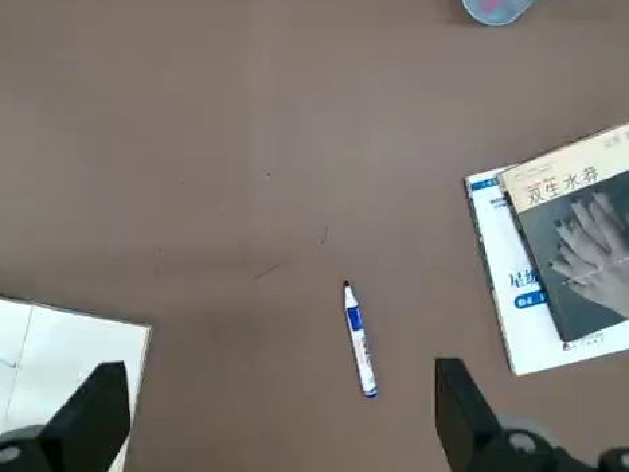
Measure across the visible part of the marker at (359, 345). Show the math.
Actual size ≈ 13.6 cm
Edges: (346, 281), (370, 397)
Size in the image = √((370 − 346)² + (397 − 281)²) = 118 px
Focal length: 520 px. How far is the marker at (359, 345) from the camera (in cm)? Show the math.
Depth = focal length × actual size ÷ size in the image = 520 × 13.6 ÷ 118 = 59.9 cm
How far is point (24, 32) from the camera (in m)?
0.621
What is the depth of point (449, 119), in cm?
62.0
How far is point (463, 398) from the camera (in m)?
0.114
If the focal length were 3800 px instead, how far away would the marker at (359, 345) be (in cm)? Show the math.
Depth = focal length × actual size ÷ size in the image = 3800 × 13.6 ÷ 118 = 438.0 cm
